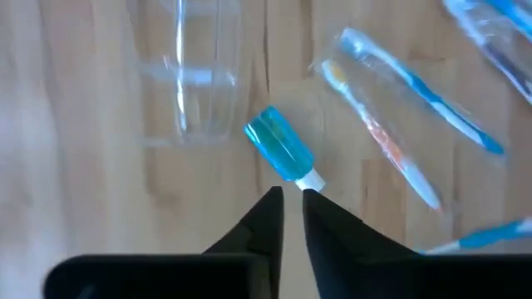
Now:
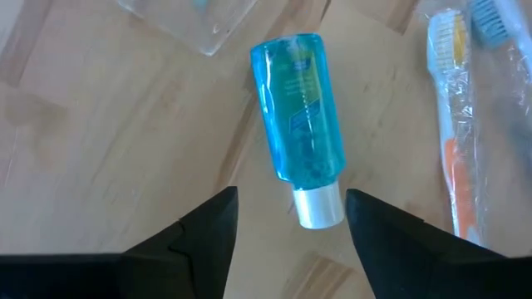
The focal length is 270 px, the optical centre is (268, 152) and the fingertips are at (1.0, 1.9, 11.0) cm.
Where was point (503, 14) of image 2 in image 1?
[356, 44]
